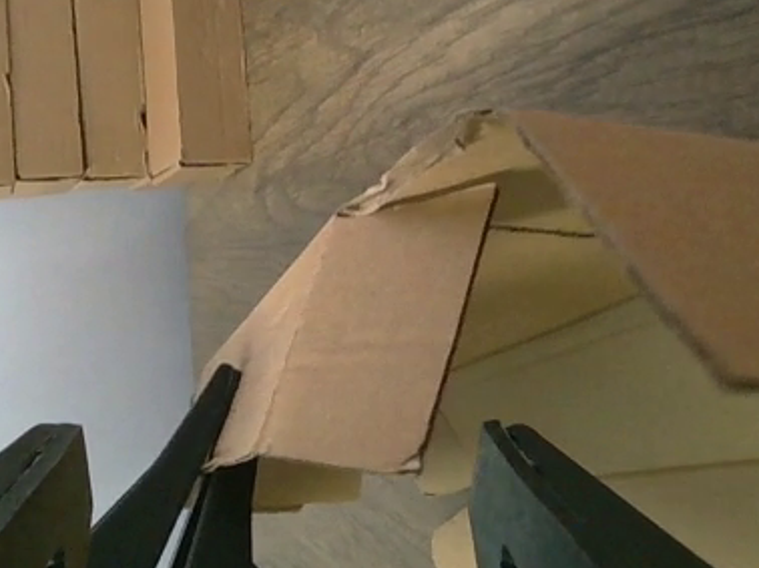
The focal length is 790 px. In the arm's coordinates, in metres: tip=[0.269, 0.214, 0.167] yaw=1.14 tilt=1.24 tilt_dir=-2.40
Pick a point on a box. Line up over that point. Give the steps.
Box: pixel (364, 328)
Spot straight below the gripper: (398, 452)
Gap right in the image ≈ -0.022 m
Gap up in the image ≈ 0.010 m
Image right, in the arm's axes = (cos(yaw), sin(yaw)) = (cos(1.14), sin(1.14)) = (0.418, 0.909)
Image up, in the arm's axes = (-sin(yaw), cos(yaw)) = (-0.909, 0.418)
Move = gap right · image right + gap up · image up = -0.022 · (0.418, 0.909) + 0.010 · (-0.909, 0.418) = (-0.018, -0.016) m
New position = tip + move = (0.269, 0.214) + (-0.018, -0.016) = (0.251, 0.198) m
Length of the move = √((-0.018)² + (-0.016)²) = 0.024 m
Already lined up (within 0.02 m)? 0.024 ≥ 0.02, so no
